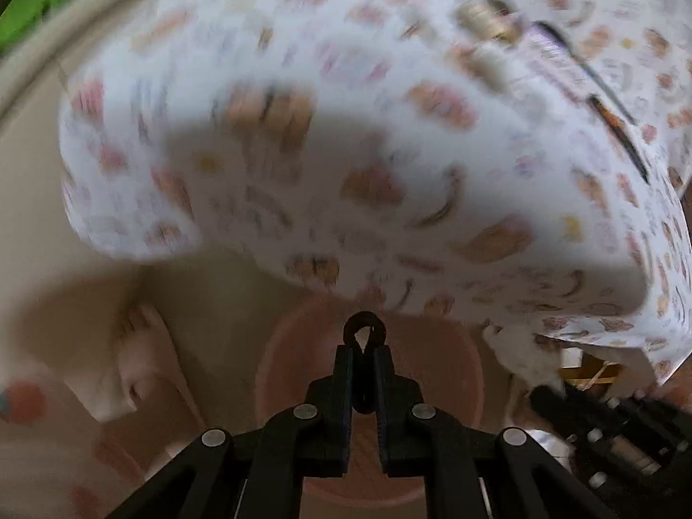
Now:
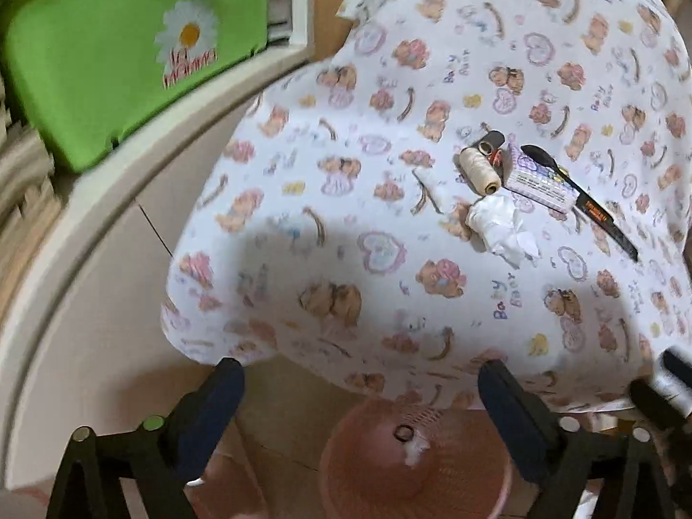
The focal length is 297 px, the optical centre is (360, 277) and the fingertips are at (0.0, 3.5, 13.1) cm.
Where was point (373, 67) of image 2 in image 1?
out of view
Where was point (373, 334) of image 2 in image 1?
[329, 166]
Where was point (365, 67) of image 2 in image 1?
out of view
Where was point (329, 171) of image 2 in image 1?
out of view
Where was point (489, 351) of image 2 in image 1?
[512, 219]
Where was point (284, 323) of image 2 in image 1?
[196, 165]
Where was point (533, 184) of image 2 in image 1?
[547, 56]
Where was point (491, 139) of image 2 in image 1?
[502, 0]
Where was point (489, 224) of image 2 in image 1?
[504, 59]
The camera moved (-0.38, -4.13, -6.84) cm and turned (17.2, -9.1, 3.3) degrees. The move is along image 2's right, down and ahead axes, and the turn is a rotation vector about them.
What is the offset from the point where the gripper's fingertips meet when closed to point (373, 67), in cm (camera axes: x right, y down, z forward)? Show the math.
Match in image 1: out of view, so can't triangulate
Estimated depth ≈ 22.1 cm
Right of the camera ≈ 1.2 cm
Down from the camera ≈ -19.0 cm
Offset = (right, down, depth) - fingertips = (1.2, -19.0, 22.1) - (0.0, 3.5, 13.1) = (1.2, -22.5, 9.0) cm
Would closing now pinch that exact spot? no
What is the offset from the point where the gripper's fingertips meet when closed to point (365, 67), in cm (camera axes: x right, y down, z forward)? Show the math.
Match in image 1: out of view, so can't triangulate
Estimated depth ≈ 22.1 cm
Right of the camera ≈ 0.5 cm
Down from the camera ≈ -19.0 cm
Offset = (right, down, depth) - fingertips = (0.5, -19.0, 22.1) - (0.0, 3.5, 13.1) = (0.5, -22.5, 9.0) cm
Would closing now pinch that exact spot? no
